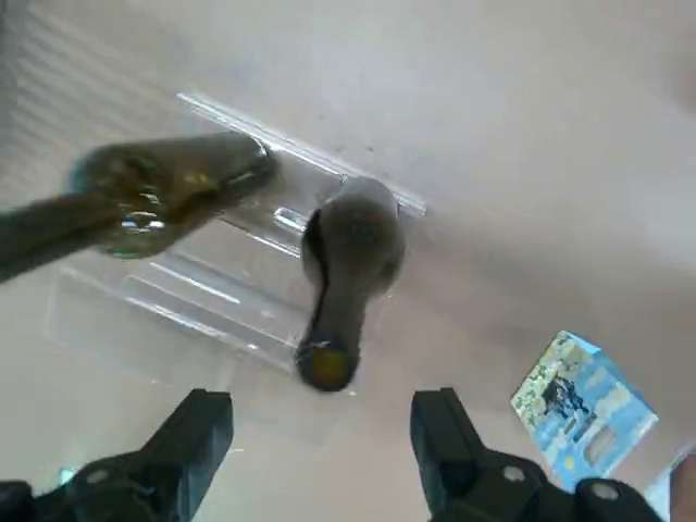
By my estimate, the spot at [582, 114] is 442 mm from the camera.
Measured in 3D, the distance from the spot at [201, 293] to the spot at [461, 223] is 329 mm.
From the viewpoint of this photo, the spot at [583, 463] is 417 mm away.
Of the spot at [41, 208] and the spot at [201, 293], the more remote from the camera is the spot at [201, 293].
Looking through the camera, the spot at [461, 223] is about 484 mm away.
Seen from the camera, the spot at [374, 308] lies at a depth of 524 mm.
